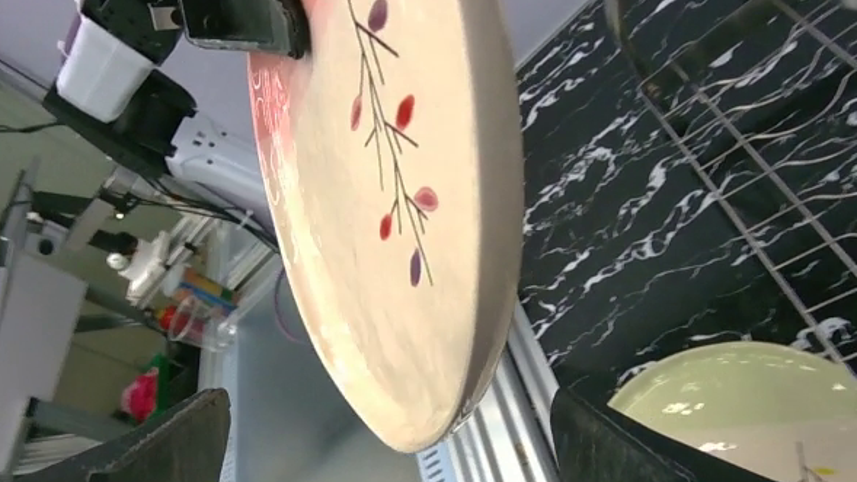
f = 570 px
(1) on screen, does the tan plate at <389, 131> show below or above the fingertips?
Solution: above
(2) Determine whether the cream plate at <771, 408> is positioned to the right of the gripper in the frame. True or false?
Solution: true
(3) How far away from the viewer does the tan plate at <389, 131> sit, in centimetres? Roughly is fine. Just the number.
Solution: 15
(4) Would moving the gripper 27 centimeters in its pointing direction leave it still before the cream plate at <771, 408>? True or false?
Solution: false
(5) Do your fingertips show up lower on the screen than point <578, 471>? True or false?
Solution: false
